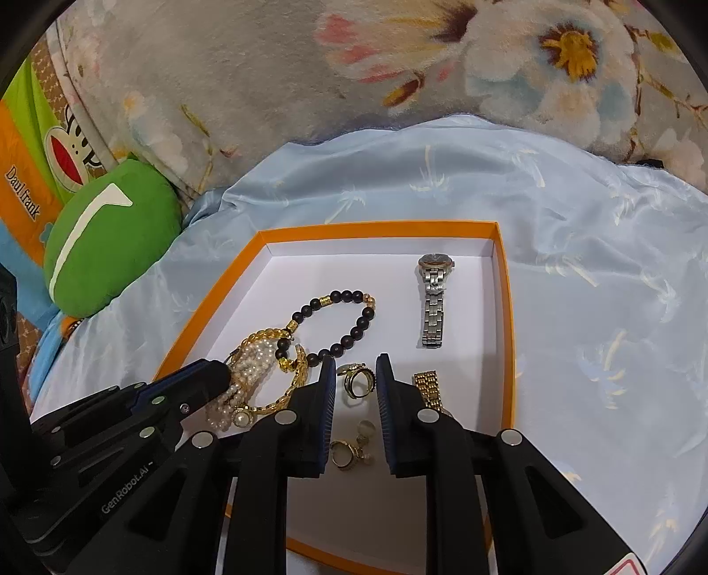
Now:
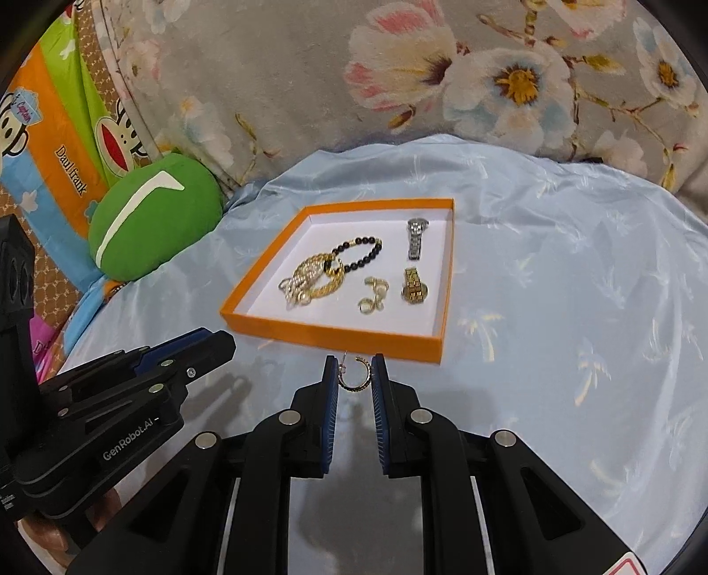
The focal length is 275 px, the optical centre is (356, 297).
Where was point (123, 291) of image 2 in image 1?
[78, 333]
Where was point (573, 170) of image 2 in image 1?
[634, 176]
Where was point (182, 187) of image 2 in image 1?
[130, 202]
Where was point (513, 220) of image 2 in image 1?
[586, 262]
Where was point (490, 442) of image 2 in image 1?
on the gripper
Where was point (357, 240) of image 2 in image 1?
[334, 295]
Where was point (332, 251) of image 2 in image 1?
[292, 318]
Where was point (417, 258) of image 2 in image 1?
[437, 343]
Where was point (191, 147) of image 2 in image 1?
[143, 152]
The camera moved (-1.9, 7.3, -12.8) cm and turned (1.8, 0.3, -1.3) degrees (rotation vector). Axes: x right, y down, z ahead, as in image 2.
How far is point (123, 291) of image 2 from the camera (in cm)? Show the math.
Same point in image 1: (78, 333)
Lens distortion: too large to triangulate
Depth ≈ 41.6 cm
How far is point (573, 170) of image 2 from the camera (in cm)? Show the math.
Same point in image 1: (634, 176)
Lens distortion: too large to triangulate
Depth ≈ 28.5 cm
